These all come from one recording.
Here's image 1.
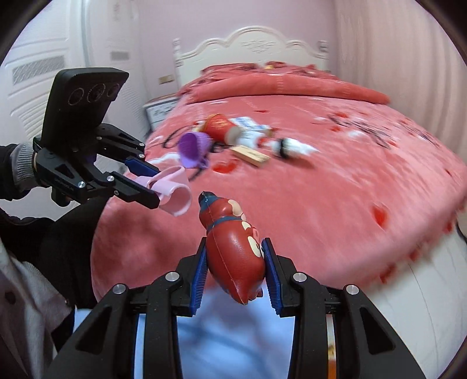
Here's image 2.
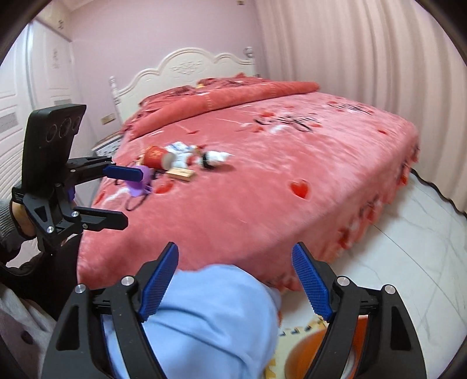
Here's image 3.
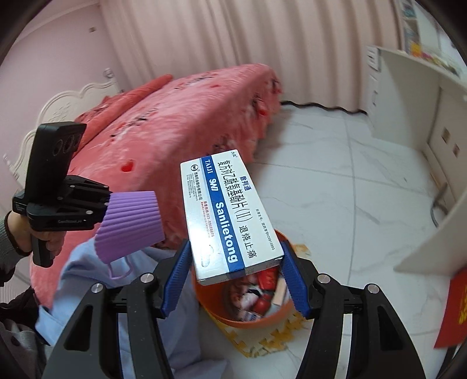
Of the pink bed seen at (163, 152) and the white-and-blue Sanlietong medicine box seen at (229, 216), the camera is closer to the white-and-blue Sanlietong medicine box.
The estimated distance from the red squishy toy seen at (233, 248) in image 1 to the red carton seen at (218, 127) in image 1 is 0.360 metres.
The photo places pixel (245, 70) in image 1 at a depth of 1.186 metres.
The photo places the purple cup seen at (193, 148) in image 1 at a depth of 0.364 metres.
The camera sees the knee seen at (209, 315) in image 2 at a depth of 0.175 metres.
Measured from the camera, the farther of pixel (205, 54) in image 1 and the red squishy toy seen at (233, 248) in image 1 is pixel (205, 54) in image 1.
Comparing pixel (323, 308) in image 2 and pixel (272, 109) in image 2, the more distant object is pixel (272, 109) in image 2.
